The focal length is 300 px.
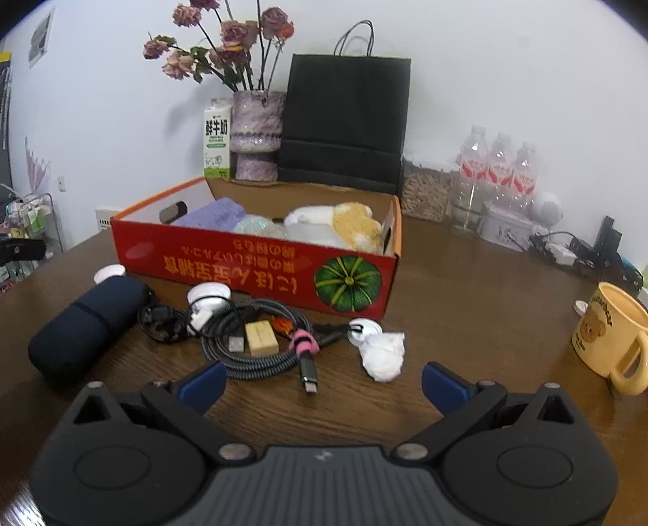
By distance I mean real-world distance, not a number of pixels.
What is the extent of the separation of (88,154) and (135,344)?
4.209 ft

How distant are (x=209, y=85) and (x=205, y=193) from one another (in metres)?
0.47

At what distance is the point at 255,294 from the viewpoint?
294 mm

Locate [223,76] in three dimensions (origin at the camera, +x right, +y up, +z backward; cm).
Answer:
(-23.0, 48.7, -52.1)

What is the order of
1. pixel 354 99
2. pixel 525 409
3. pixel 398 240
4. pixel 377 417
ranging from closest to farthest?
pixel 525 409 < pixel 377 417 < pixel 398 240 < pixel 354 99

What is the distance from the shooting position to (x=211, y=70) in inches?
19.79

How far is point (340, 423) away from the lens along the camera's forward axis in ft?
0.61

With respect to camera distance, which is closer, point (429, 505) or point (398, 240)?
point (429, 505)

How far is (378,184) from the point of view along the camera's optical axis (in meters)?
0.57

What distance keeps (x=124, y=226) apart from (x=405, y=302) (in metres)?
0.33

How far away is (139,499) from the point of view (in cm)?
3.6

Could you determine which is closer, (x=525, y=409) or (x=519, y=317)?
(x=525, y=409)

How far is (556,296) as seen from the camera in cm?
36.6

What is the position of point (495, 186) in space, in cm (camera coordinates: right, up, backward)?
(35.9, 22.3, -53.4)

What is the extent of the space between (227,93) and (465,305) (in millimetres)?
778

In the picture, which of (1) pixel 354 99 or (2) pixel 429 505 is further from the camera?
(1) pixel 354 99

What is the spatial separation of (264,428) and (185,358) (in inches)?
3.62

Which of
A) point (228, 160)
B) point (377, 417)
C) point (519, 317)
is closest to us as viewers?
point (377, 417)

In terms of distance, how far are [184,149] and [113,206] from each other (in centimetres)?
50.3

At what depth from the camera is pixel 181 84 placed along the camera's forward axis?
670 mm

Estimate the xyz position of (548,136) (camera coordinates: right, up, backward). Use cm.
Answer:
(50.8, 35.5, -47.4)

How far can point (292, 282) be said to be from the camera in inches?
10.83

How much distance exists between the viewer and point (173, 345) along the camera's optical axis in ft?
0.76
